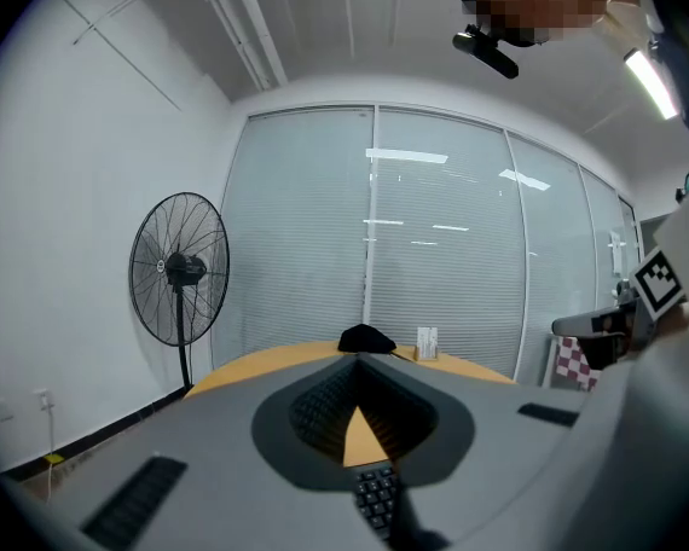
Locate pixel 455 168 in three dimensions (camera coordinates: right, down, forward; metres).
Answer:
(0.726, -0.708, 0.974)

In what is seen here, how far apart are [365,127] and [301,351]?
142.8 centimetres

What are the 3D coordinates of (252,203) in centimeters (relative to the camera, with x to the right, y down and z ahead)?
(-62.8, -47.9, 111.5)

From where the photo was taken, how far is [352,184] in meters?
1.044

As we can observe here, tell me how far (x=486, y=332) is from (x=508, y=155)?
1336 millimetres

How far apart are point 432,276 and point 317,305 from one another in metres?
0.681

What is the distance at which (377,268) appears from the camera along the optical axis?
3.318ft

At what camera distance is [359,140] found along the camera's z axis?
1049 mm

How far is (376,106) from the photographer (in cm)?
103.6

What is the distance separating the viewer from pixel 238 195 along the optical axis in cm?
113.1

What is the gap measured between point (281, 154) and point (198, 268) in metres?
0.921

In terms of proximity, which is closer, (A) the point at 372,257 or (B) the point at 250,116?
(A) the point at 372,257

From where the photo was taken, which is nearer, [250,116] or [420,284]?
[420,284]

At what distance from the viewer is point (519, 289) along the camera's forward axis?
2.966 feet

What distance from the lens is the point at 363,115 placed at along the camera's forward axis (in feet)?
3.459

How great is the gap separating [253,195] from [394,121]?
112.5cm

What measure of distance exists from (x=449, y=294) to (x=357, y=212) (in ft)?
2.376

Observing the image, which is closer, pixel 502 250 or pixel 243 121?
pixel 502 250

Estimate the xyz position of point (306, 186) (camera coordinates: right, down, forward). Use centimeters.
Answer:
(-24.6, -56.2, 107.6)

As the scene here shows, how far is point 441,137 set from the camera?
0.989 metres

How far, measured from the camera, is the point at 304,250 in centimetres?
106.3
